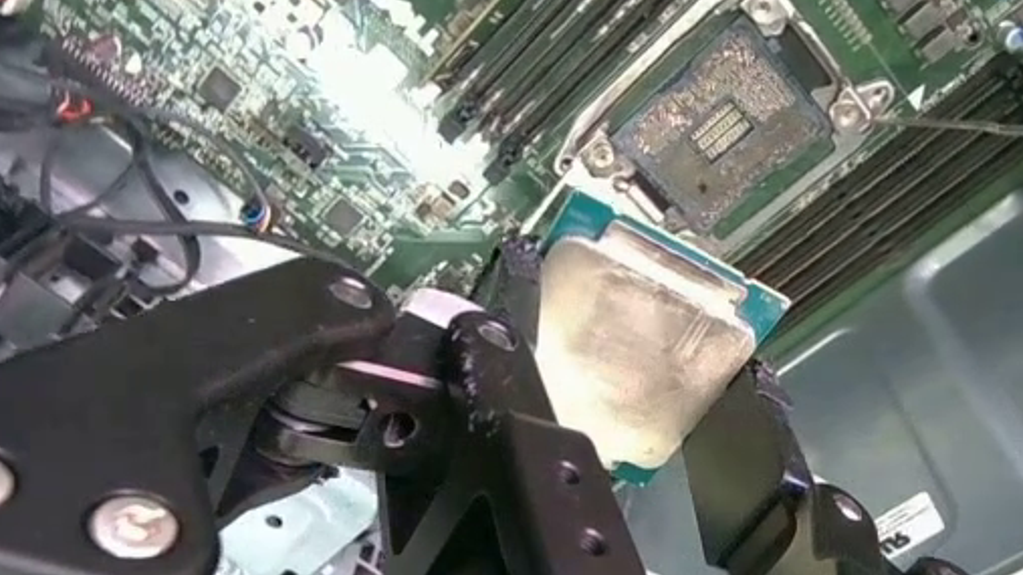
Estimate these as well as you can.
Q: Would nudging the camera rightward bring the motherboard @ <733, 75> closer to the middle of the view? Return JSON.
A: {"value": "yes"}
Q: To centre the chip @ <737, 116>, which direction would be productive to pan, left or right? Return JSON.
A: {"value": "right"}
Q: Would the test x > width / 2 evaluate to true for the chip @ <737, 116>? Return JSON.
A: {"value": "yes"}
